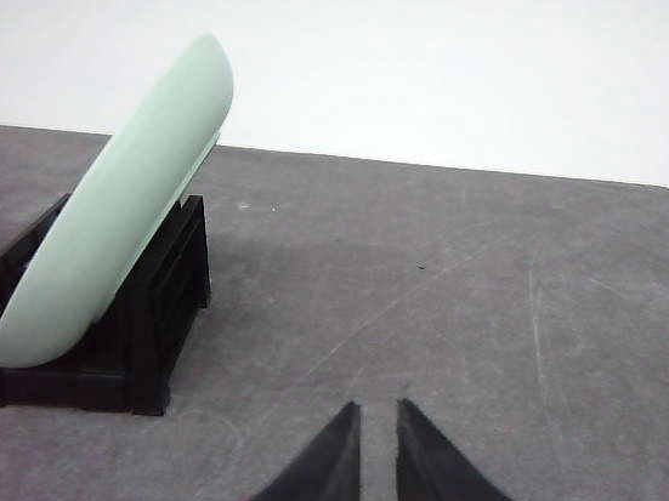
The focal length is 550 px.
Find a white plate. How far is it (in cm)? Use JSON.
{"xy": [126, 193], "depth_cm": 21.2}
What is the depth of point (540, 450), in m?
0.297
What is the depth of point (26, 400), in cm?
28.5
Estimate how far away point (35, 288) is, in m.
0.209
